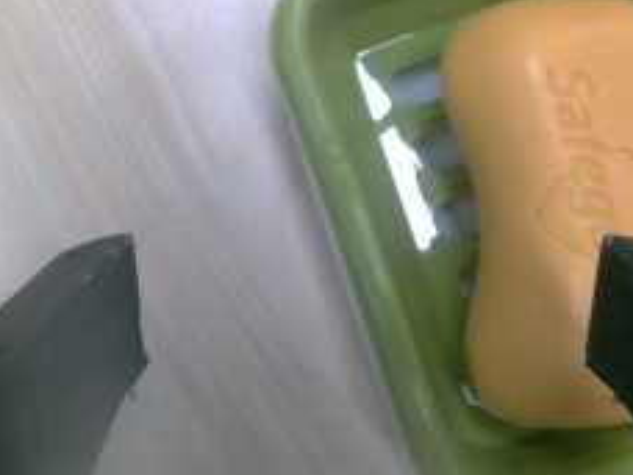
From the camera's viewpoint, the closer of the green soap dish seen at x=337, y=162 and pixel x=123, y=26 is the green soap dish seen at x=337, y=162.
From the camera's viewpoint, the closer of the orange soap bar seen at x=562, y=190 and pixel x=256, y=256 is the orange soap bar seen at x=562, y=190.
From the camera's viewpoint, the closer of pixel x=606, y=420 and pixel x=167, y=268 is pixel x=606, y=420.
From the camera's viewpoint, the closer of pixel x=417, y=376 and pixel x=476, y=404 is pixel x=417, y=376.
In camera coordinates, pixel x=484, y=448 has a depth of 14.3 centimeters.
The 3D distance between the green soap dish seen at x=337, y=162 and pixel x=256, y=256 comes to 4.5 centimeters.
